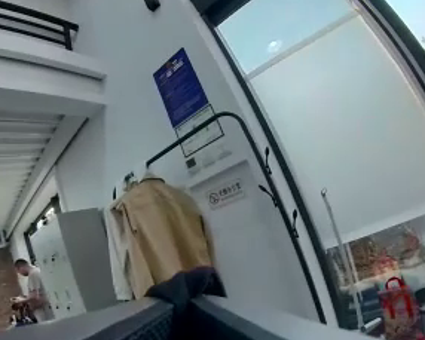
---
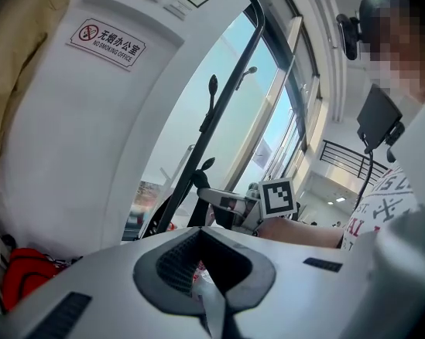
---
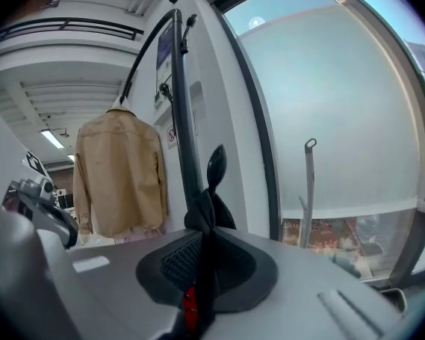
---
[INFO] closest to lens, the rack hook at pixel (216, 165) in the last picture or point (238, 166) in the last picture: the rack hook at pixel (216, 165) in the last picture
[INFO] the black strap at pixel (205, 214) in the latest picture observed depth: 0.3 ft
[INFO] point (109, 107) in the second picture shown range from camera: 0.8 ft
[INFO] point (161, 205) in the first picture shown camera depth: 4.1 ft
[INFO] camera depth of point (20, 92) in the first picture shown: 4.3 ft
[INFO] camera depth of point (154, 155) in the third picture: 2.1 ft
